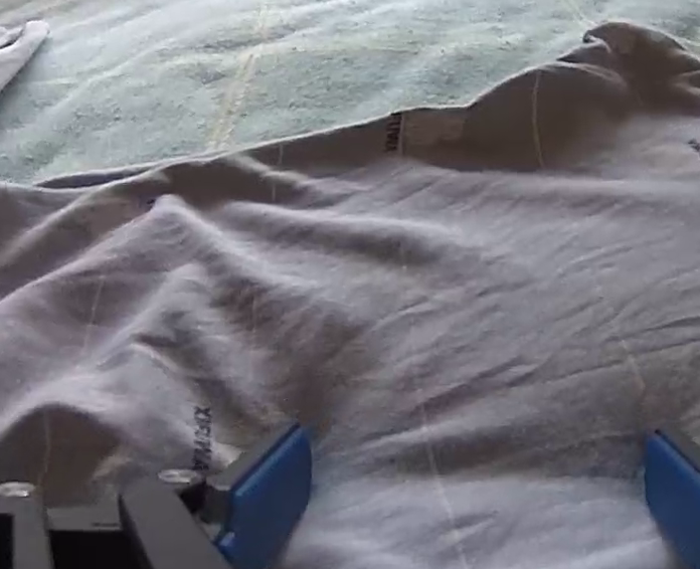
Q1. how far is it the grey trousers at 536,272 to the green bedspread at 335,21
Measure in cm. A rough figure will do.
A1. About 21cm.

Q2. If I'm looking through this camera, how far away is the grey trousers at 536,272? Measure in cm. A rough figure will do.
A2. I'd estimate 20cm.

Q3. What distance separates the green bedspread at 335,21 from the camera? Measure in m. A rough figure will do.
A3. 0.36m or so.

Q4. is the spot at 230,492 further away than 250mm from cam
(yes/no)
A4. no

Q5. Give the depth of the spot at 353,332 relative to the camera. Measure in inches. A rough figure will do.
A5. Roughly 7in.

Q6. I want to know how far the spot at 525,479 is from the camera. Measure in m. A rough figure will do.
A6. Close to 0.15m.

